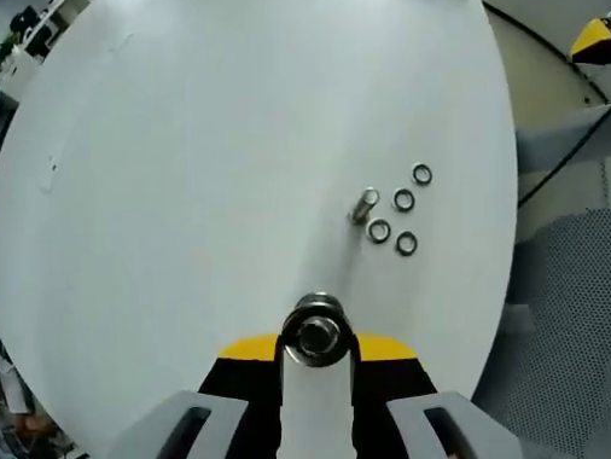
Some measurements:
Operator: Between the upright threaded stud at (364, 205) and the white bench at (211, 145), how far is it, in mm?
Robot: 151 millimeters
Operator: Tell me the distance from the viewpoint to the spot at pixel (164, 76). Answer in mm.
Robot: 234 millimeters
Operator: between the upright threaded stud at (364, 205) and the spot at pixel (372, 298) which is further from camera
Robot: the spot at pixel (372, 298)
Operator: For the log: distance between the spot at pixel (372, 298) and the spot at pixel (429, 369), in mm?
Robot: 85 millimeters
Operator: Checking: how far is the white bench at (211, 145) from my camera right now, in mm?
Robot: 214 millimeters
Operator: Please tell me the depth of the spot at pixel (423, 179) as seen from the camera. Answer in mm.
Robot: 196 millimeters
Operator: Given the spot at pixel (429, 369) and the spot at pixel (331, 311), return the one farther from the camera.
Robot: the spot at pixel (429, 369)
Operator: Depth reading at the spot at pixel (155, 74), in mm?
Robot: 237 millimeters
